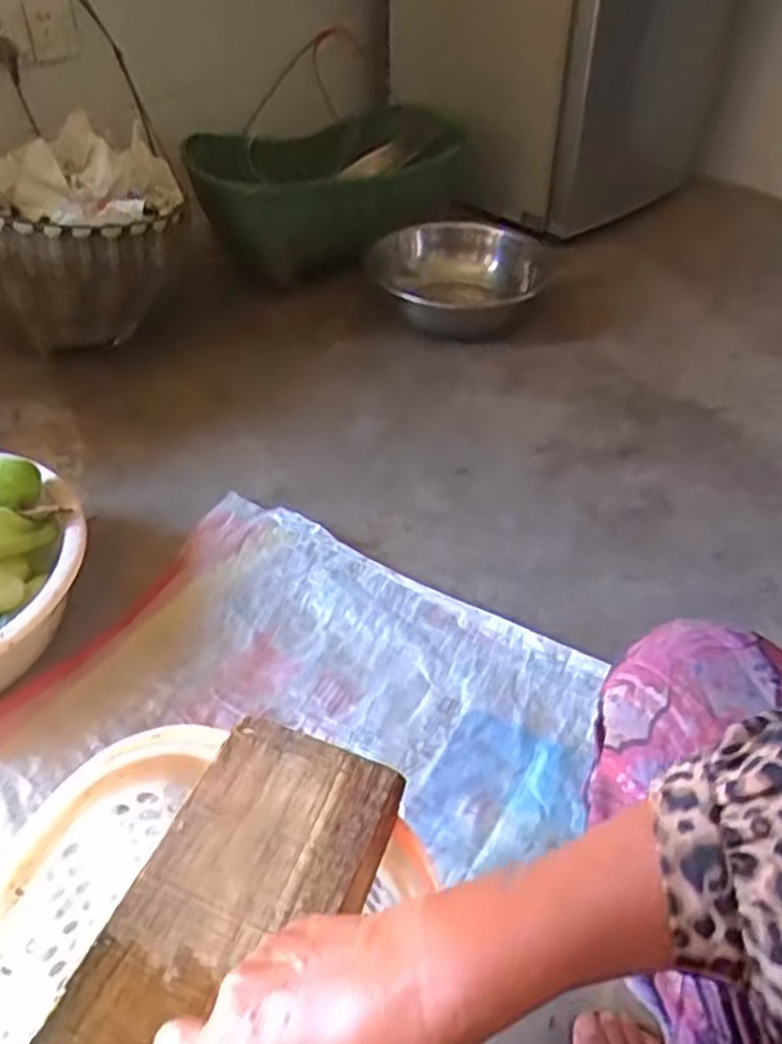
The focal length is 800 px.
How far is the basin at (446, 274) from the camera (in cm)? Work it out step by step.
Edge pixels: (365, 269), (551, 269)
True size ≈ 35.2 cm
Apparent size = 551 - 365 = 186 px
Depth = focal length · true size / apparent size = 800 · 35.2 / 186 = 151.4 cm
